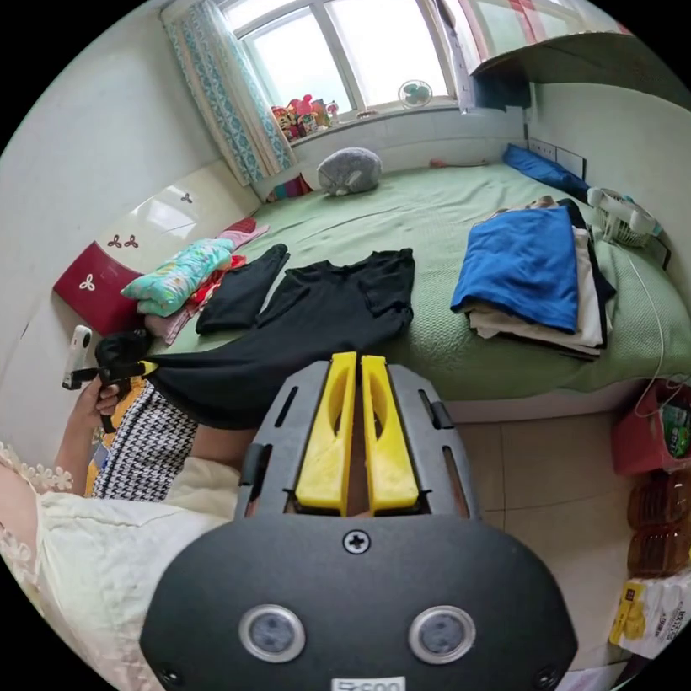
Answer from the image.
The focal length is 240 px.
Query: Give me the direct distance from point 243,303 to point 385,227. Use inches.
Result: 21.2 inches
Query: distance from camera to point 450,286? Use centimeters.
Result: 47.5 centimeters
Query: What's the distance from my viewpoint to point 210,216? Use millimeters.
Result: 1320 millimeters
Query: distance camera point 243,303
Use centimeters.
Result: 69.6 centimeters
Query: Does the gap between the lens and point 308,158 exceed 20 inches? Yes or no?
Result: yes
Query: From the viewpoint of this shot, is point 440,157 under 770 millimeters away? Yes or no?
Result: no
